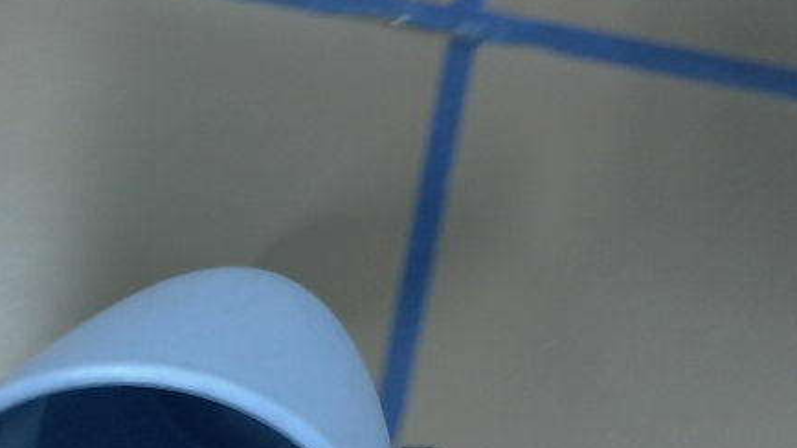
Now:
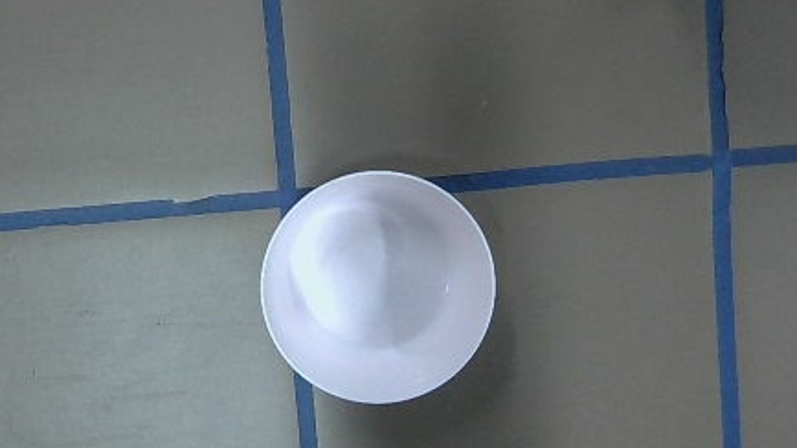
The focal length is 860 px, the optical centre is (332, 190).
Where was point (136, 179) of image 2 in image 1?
out of view
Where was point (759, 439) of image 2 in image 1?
out of view
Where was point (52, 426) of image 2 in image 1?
out of view
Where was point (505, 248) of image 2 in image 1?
out of view
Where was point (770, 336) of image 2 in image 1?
out of view
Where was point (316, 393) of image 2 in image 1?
out of view
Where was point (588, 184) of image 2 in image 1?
out of view
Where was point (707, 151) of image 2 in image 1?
out of view
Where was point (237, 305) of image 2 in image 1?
out of view
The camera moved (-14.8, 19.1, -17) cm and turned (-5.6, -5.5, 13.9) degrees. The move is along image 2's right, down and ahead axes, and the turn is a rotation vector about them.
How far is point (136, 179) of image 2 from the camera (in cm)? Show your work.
Match in image 1: out of view, so can't triangulate
Estimated depth ≈ 47.2 cm
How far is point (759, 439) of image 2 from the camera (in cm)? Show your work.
Match in image 1: out of view, so can't triangulate
Estimated depth ≈ 49.0 cm
